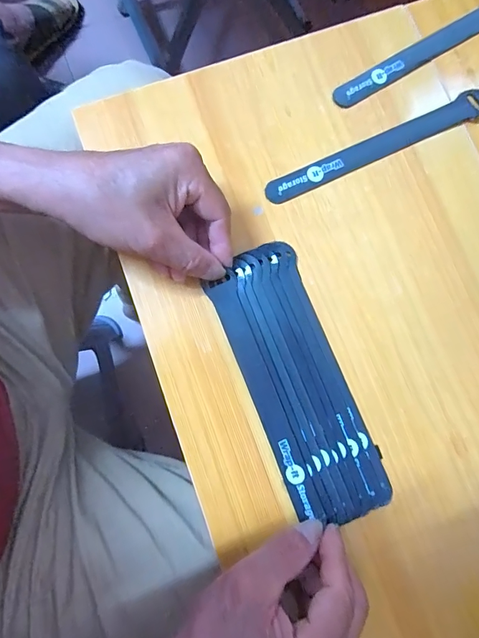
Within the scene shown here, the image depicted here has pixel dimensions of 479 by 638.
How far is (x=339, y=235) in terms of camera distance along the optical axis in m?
0.295

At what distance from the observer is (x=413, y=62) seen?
31.0 cm

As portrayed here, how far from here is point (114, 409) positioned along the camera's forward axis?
773 millimetres

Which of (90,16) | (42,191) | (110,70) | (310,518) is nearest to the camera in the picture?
(42,191)

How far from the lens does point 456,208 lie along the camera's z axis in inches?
11.23

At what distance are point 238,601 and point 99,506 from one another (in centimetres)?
18.2

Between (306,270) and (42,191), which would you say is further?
(306,270)

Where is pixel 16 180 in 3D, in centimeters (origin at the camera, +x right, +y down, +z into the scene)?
(-13.0, -8.2, 22.9)

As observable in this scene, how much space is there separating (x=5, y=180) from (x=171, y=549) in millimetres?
299

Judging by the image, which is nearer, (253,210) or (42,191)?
(42,191)

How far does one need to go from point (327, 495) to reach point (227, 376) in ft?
0.353

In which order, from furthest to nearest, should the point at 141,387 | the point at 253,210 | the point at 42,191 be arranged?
1. the point at 141,387
2. the point at 253,210
3. the point at 42,191

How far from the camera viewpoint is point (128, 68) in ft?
1.217

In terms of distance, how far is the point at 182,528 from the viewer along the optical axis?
34.5 centimetres

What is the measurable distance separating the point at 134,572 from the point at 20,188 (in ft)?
0.969

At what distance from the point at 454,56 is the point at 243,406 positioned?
343mm

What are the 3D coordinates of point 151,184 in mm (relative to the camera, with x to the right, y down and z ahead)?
(-53, -82, 233)

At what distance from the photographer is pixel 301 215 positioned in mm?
299

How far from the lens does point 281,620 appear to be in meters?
0.225

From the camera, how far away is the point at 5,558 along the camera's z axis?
1.101 feet

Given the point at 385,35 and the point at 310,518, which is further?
the point at 385,35

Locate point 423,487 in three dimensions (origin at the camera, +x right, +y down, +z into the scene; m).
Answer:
(0.130, 0.118, 0.277)

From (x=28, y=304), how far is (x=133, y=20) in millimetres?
858
